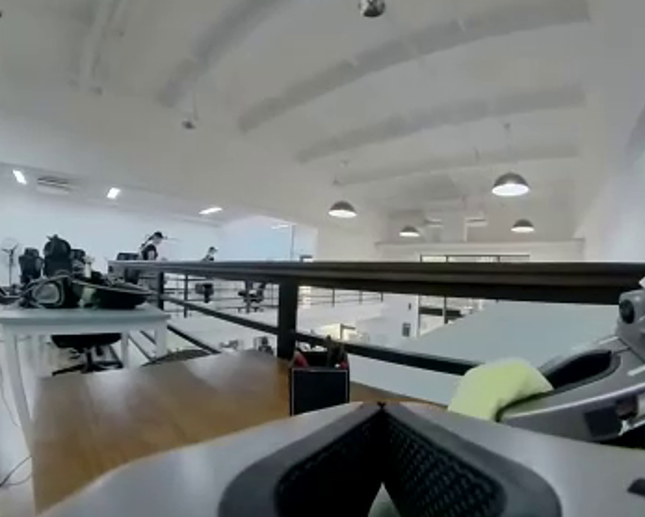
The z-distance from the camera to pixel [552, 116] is 3.200 m.
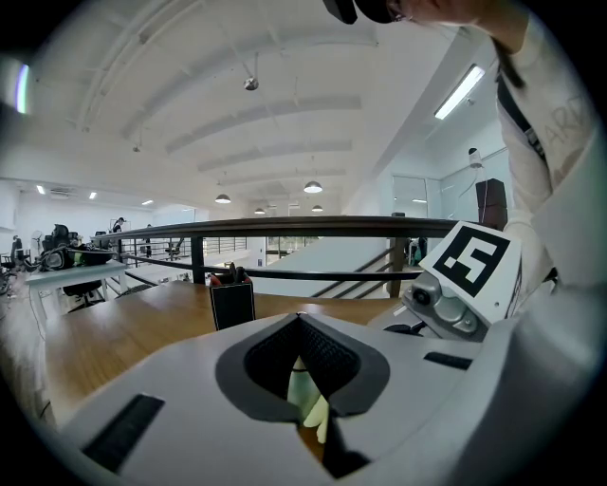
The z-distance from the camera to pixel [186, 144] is 2.954 m.
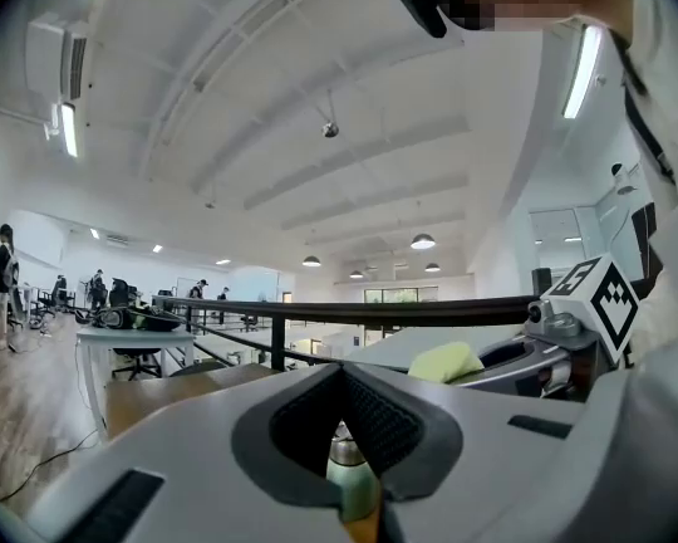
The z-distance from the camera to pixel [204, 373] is 0.611 m.
